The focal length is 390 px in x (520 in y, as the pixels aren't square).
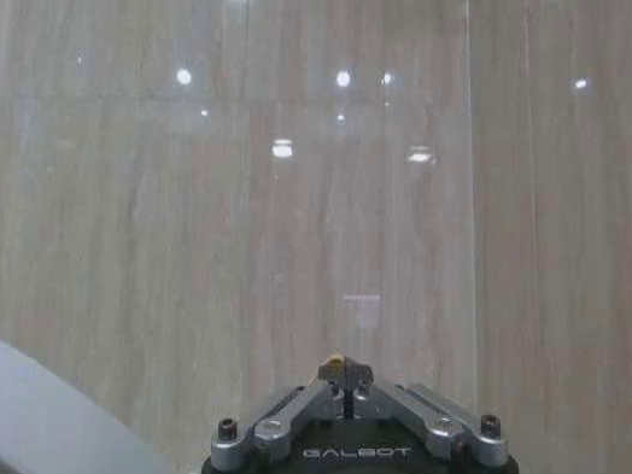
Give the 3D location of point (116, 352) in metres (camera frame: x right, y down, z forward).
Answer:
(-0.391, 0.170, 0.761)

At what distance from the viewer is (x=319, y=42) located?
2.626 ft

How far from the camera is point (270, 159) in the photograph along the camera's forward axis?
30.73 inches

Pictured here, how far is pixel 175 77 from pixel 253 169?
225 millimetres

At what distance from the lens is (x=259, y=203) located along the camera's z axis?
771mm

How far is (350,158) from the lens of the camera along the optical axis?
2.517ft

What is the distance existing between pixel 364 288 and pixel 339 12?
1.400 ft

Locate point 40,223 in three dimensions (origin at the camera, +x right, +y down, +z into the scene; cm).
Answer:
(-56.2, -2.0, 80.3)

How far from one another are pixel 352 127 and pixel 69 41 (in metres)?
0.622

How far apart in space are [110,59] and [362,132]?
0.543 meters

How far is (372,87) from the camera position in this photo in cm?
77.6

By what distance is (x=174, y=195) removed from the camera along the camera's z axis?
31.00 inches

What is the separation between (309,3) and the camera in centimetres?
81.4

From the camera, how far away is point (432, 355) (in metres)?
0.712

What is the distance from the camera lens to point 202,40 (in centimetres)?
82.6

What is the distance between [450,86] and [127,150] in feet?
2.158

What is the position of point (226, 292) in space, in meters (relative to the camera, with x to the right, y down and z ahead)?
(-0.175, 0.080, 0.755)

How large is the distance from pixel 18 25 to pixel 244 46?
1.657 ft
